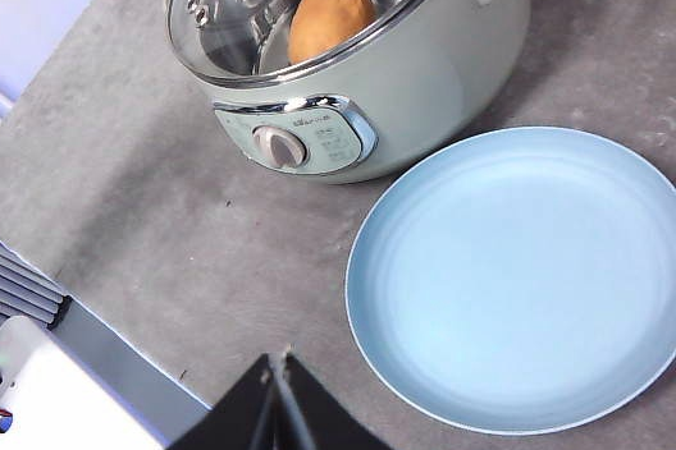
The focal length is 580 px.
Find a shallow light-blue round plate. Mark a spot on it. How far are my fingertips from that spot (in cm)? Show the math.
Where the fingertips would meet: at (276, 369), depth ~ 13.4 cm
Shallow light-blue round plate: at (512, 271), depth ~ 36.7 cm
Ahead = object depth - fingertip depth = 36.7 - 13.4 = 23.3 cm
Right of the fingertips ~ 15.0 cm
Down from the fingertips ~ -1.7 cm
Distance = sqrt(ahead**2 + right**2 + down**2) = sqrt(23.3**2 + 15.0**2 + (-1.7)**2) = 27.8 cm
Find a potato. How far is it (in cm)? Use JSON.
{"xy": [336, 9], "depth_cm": 40.5}
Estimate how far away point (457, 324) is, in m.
0.369
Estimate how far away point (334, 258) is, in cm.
44.3
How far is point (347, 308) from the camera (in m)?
0.393
